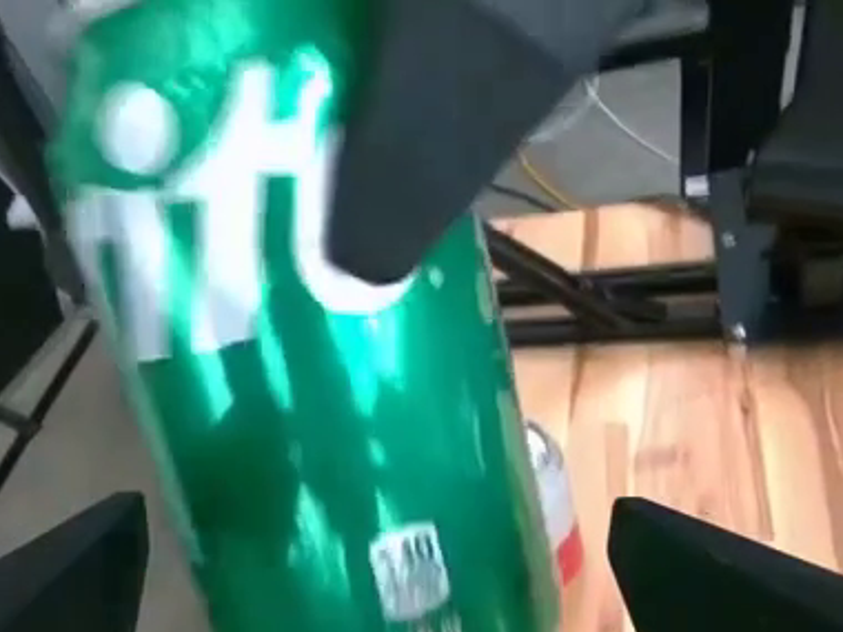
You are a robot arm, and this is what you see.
Q1. Would moving the pink-and-white can located at (560,486) leftward in the camera view bring it horizontally closer to the green can located at (322,395)?
A1. yes

Q2. A shout from the camera bounces off each object. Which of the pink-and-white can located at (560,486) or the green can located at (322,395) sends its echo back quicker?
A2. the green can

Q3. If the pink-and-white can located at (560,486) swapped spots with whatever lies at the centre of the frame, would the pink-and-white can located at (560,486) head left or right?
A3. left

